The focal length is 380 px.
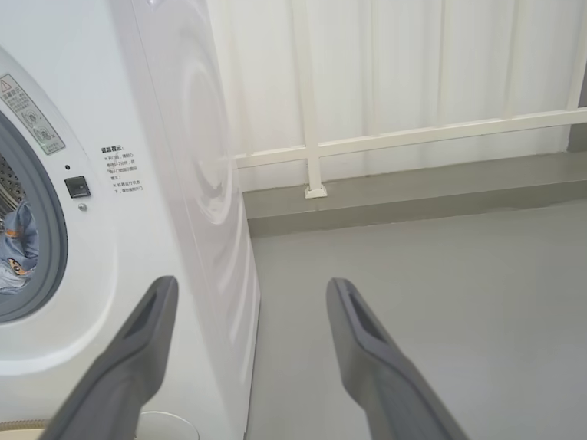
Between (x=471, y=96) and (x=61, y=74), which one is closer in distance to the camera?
(x=61, y=74)

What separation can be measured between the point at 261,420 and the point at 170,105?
1.684 ft

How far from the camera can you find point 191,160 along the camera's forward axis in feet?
1.520

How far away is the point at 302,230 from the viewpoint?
4.090 ft

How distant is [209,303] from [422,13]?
115.8cm

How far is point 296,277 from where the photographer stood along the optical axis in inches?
39.73

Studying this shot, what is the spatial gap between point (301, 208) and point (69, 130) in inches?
36.88

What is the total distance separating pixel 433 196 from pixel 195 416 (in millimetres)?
963

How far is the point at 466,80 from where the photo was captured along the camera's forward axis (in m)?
1.306

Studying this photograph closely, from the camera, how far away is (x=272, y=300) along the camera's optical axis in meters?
0.927

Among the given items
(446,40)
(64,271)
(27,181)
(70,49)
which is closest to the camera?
(70,49)

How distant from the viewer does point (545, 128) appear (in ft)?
4.563

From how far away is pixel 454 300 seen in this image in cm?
86.3

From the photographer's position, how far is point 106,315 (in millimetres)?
417

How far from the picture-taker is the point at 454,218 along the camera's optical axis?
1219 millimetres

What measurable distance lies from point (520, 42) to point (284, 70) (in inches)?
27.99

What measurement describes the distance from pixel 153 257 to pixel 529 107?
136.3 cm

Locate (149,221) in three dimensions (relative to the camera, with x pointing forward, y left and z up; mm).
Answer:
(366, 146, -1)

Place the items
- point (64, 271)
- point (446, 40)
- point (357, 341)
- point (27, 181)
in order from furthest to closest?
point (446, 40), point (64, 271), point (27, 181), point (357, 341)

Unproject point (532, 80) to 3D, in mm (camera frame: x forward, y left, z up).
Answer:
(1302, -731, 428)

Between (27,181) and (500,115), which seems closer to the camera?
(27,181)

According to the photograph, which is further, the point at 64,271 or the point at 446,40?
the point at 446,40

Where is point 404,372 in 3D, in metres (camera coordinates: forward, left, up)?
(0.077, -0.022, -0.031)
